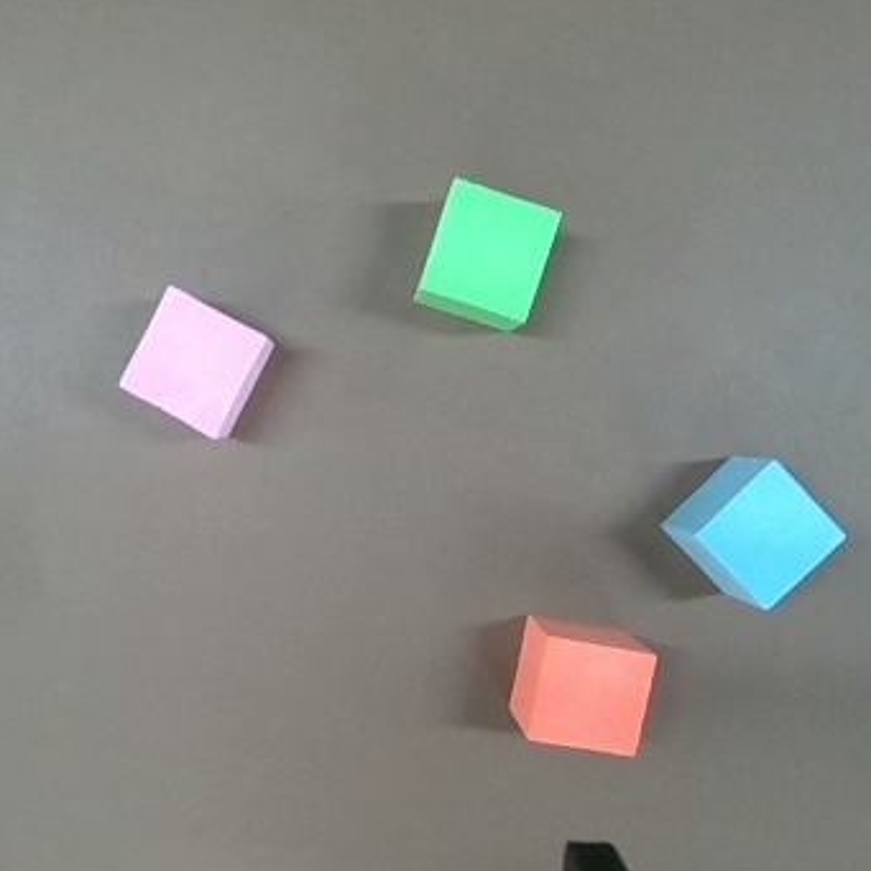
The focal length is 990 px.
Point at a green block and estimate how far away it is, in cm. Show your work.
Pixel: (491, 246)
Edges: (467, 319), (507, 195)
Apparent span = sqrt((507 - 467)**2 + (319 - 195)**2) = 130 px
Actual span ~ 6.8 cm
Depth = focal length * actual span / apparent span = 990 * 6.8 / 130 = 51.8 cm
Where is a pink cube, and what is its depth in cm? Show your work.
Pixel: (197, 361)
Edges: (145, 337), (248, 392)
Apparent span = sqrt((248 - 145)**2 + (392 - 337)**2) = 117 px
Actual span ~ 6.3 cm
Depth = focal length * actual span / apparent span = 990 * 6.3 / 117 = 53.3 cm
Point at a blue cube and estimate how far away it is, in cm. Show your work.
Pixel: (752, 527)
Edges: (706, 481), (803, 579)
Apparent span = sqrt((803 - 706)**2 + (579 - 481)**2) = 138 px
Actual span ~ 7.6 cm
Depth = focal length * actual span / apparent span = 990 * 7.6 / 138 = 54.5 cm
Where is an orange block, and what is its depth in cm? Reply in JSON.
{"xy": [583, 685], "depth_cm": 54.9}
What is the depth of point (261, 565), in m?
0.607
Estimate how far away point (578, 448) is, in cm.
59.6
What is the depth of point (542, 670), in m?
0.549
